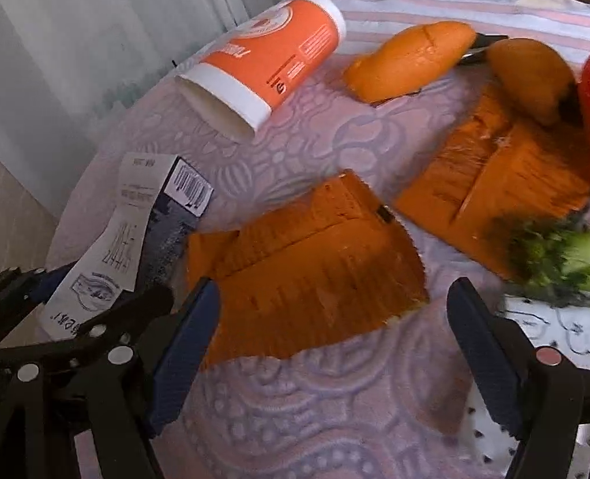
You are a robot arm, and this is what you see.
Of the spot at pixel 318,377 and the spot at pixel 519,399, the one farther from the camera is the spot at pixel 318,377.
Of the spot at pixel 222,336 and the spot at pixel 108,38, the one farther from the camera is the spot at pixel 108,38.
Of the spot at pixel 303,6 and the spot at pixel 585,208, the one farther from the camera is the spot at pixel 303,6.
